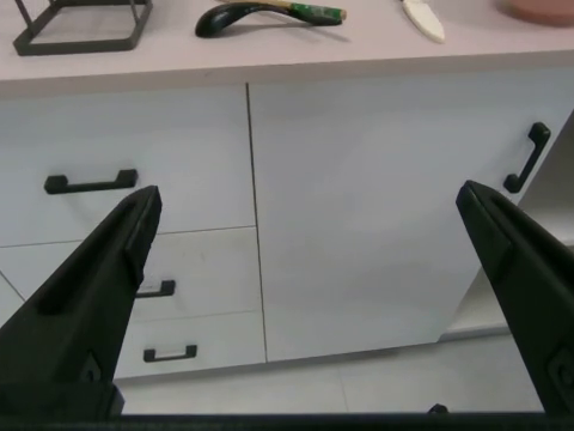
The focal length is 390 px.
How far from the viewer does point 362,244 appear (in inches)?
23.80

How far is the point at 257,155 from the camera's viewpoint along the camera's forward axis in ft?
1.514

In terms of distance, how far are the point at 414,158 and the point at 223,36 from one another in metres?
0.268

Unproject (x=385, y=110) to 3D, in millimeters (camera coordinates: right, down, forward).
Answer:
(110, -117, 440)

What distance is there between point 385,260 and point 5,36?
1.910ft

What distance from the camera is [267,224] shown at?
1.797ft

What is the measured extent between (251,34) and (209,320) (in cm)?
48.2

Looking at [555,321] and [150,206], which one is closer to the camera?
[555,321]

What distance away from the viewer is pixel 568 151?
0.883 meters

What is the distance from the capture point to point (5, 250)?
0.530 m

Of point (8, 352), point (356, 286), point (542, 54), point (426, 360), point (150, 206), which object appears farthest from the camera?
point (426, 360)

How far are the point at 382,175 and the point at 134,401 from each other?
76.4 cm

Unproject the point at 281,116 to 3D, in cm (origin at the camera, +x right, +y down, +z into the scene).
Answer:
(-0.6, -10.7, 42.8)

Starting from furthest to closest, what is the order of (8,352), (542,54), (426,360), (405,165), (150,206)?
1. (426,360)
2. (405,165)
3. (542,54)
4. (150,206)
5. (8,352)

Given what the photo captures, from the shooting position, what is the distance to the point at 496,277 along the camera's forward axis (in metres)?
0.108

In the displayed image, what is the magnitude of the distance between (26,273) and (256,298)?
1.141ft

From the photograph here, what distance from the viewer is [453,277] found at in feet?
2.312

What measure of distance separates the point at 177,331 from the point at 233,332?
10.3 cm

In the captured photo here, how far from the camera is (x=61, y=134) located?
41.5 centimetres

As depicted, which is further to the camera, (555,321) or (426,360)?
(426,360)

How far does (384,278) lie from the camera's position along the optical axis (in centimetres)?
67.6

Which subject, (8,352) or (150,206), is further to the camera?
(150,206)

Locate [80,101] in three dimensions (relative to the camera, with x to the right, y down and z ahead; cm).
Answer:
(-20.5, -11.4, 38.9)
